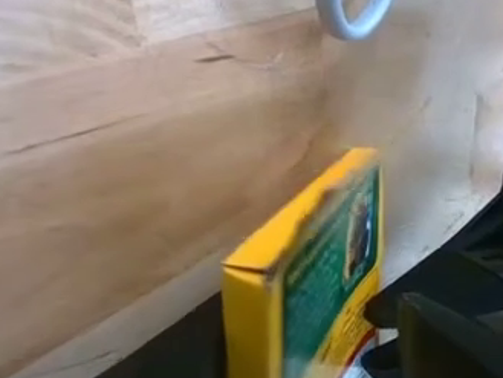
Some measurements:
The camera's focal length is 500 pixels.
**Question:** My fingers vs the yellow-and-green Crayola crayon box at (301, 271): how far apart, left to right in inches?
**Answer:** left by 0.2

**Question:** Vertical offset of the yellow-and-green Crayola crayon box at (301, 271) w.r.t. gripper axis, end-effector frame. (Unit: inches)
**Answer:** up by 0.6

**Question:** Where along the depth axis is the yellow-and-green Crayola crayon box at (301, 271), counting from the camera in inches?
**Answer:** 3.8

